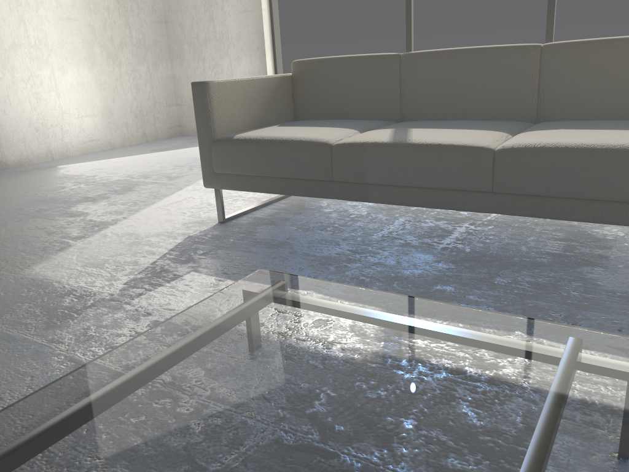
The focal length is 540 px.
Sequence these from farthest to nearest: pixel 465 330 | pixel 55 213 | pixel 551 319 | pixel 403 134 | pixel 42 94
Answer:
1. pixel 42 94
2. pixel 55 213
3. pixel 403 134
4. pixel 551 319
5. pixel 465 330

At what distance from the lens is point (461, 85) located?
2.21 m

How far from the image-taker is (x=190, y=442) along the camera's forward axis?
2.25 feet

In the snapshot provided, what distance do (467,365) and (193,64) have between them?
5.02m

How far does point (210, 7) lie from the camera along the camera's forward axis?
4.96m

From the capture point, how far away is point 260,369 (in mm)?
840

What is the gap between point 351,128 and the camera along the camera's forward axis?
2161 mm

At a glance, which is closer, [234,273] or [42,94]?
[234,273]

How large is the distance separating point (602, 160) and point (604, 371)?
0.88 m

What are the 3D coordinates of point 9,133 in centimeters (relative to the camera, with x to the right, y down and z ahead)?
(-234, -78, 417)

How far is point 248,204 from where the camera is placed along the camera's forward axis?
263 centimetres

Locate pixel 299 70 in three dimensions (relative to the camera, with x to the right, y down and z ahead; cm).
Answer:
(-7, -79, 260)

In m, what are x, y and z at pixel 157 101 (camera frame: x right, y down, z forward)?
(-1.54, -1.32, 5.34)

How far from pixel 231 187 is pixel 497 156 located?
1.09 m

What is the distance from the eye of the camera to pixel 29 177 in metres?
3.74

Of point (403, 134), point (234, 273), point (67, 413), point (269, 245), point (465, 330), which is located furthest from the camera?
point (269, 245)

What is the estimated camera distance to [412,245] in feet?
6.32

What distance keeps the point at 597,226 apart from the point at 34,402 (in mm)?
1909

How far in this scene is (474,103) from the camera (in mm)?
2204

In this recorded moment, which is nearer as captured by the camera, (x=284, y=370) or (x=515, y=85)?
(x=284, y=370)

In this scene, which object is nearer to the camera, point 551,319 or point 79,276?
point 551,319

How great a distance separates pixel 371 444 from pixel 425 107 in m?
1.88

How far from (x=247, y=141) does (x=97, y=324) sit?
95 centimetres
